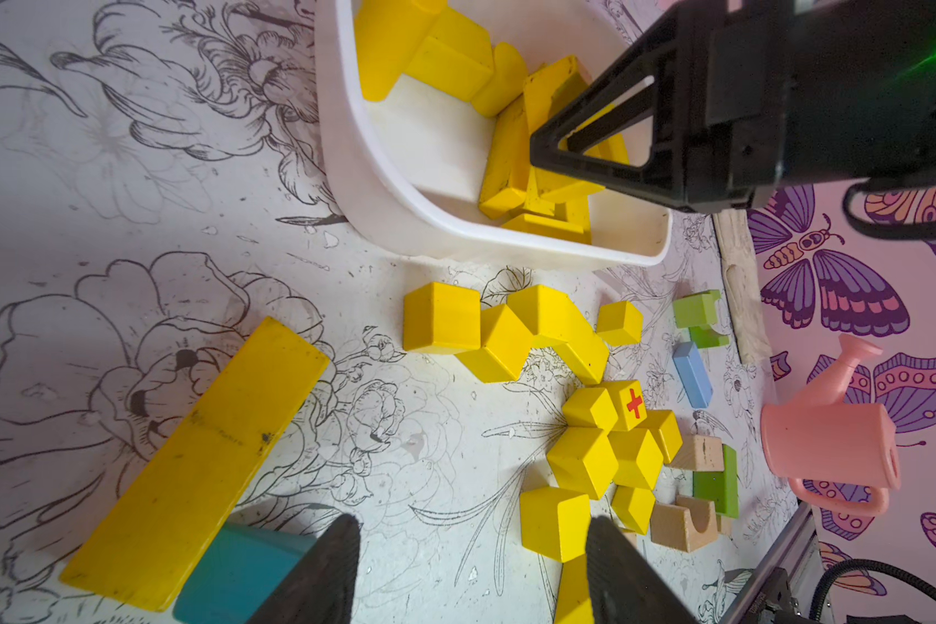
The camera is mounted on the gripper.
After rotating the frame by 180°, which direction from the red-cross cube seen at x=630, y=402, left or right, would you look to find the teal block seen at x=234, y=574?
right
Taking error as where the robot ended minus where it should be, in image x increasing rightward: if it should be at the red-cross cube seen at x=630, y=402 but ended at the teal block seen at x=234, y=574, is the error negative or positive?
negative
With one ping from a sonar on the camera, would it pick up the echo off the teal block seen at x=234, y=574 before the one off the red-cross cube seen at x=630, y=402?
yes
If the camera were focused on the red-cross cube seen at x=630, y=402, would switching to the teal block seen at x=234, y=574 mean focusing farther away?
no
